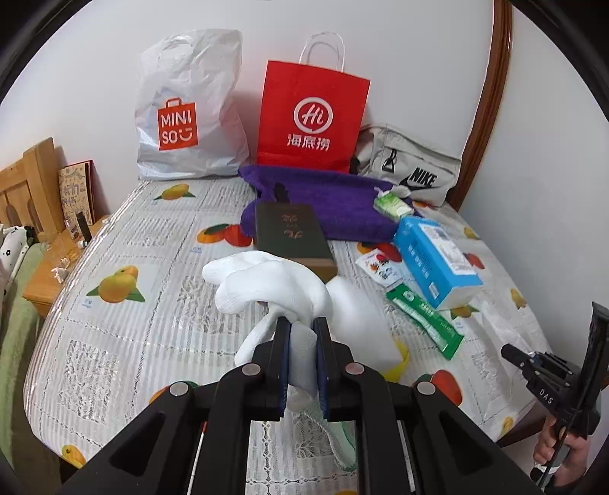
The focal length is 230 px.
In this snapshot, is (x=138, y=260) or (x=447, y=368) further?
(x=138, y=260)

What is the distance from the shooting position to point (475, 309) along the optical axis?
1.016 feet

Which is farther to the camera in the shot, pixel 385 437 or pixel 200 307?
pixel 200 307

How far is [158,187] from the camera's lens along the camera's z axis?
40.4 cm

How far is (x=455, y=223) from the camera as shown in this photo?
1.820ft

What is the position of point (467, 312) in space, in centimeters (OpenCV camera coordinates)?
(26.9, 7.7, 30.1)

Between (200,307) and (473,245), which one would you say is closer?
(200,307)

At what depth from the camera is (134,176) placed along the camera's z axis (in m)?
0.542

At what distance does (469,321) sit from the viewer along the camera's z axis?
0.288 meters

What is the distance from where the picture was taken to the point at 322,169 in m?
0.525

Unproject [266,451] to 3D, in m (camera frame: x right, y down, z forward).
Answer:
(-0.028, 0.152, 0.145)

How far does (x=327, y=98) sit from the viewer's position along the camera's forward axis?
0.408m

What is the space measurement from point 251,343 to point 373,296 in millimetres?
215

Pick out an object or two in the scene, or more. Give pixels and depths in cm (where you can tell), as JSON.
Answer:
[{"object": "wooden bedside stand", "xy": [50, 266]}, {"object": "purple towel", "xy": [327, 201], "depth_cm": 45.7}, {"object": "white sock", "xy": [266, 281], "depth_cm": 12.4}]

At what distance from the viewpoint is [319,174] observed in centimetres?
49.5

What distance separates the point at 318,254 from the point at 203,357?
153 mm

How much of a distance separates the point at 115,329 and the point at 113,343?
17 millimetres

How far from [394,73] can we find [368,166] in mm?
314
